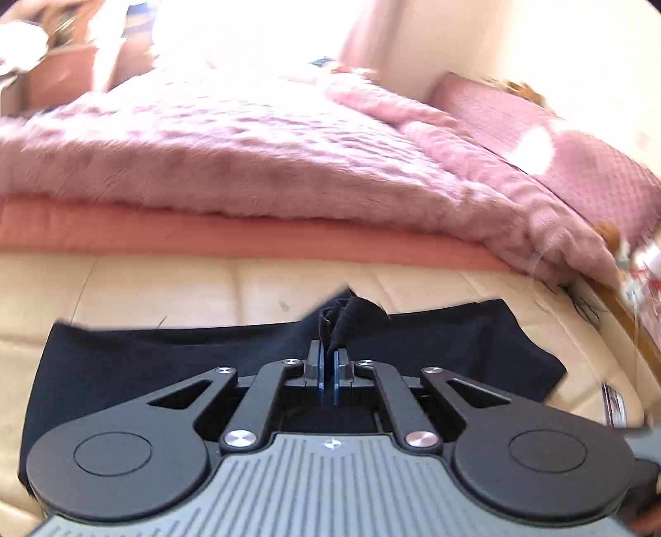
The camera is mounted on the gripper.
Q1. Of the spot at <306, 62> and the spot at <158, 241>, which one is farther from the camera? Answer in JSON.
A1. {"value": "spot at <306, 62>"}

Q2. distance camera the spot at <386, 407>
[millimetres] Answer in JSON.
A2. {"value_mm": 73}

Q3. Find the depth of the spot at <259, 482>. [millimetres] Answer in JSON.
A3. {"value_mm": 46}

